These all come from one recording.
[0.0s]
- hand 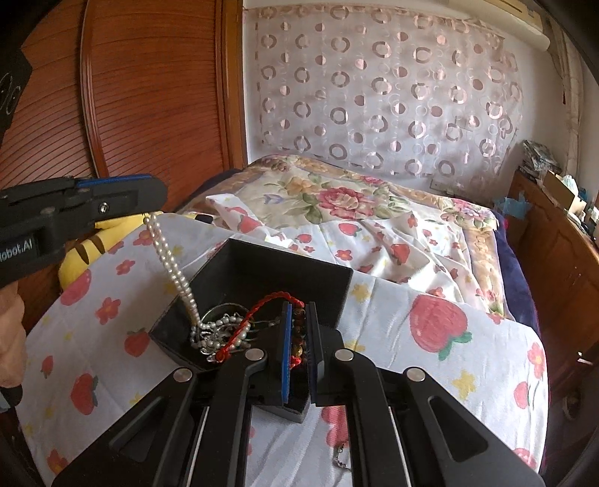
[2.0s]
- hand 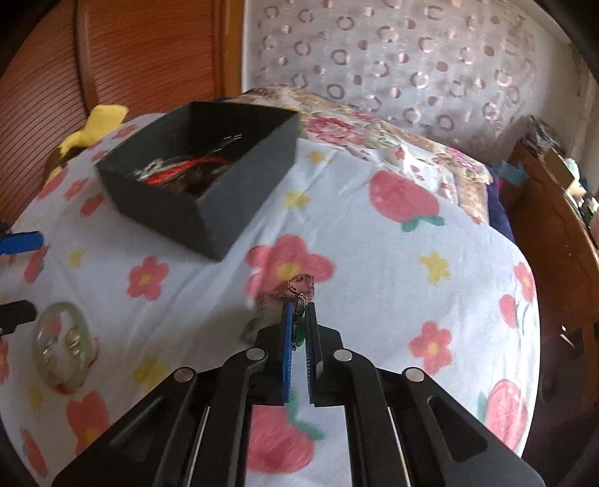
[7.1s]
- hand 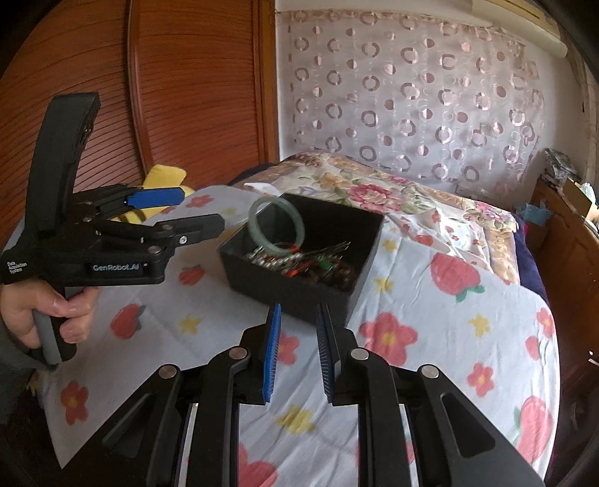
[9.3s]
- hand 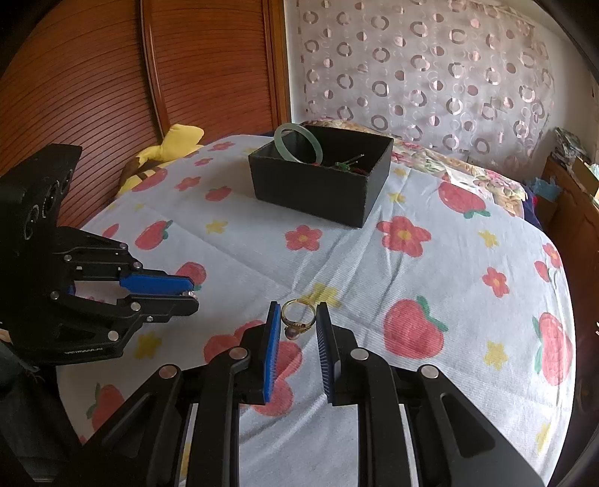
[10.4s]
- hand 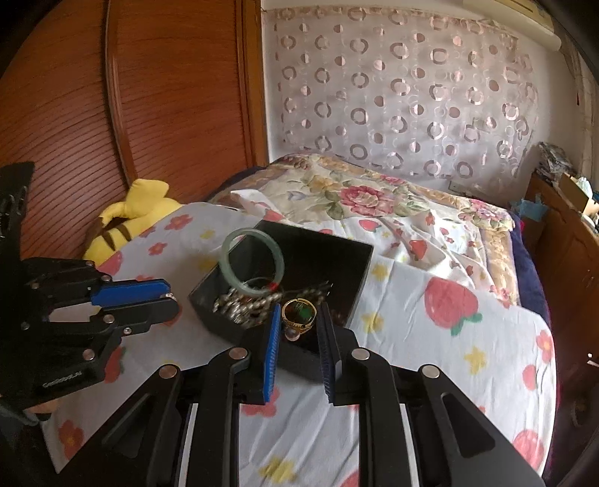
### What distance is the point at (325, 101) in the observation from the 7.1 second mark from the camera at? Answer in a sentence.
By my estimate, the point at (325, 101) in the observation from the 7.1 second mark is 172.4 cm from the camera.

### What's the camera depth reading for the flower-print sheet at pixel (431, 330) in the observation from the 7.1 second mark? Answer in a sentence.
The flower-print sheet at pixel (431, 330) in the observation from the 7.1 second mark is at a depth of 19.0 cm.

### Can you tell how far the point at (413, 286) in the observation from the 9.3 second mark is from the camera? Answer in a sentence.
The photo places the point at (413, 286) in the observation from the 9.3 second mark at a depth of 16.7 cm.

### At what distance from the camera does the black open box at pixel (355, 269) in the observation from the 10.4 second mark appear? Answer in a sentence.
Measured from the camera, the black open box at pixel (355, 269) in the observation from the 10.4 second mark is 22.4 cm away.

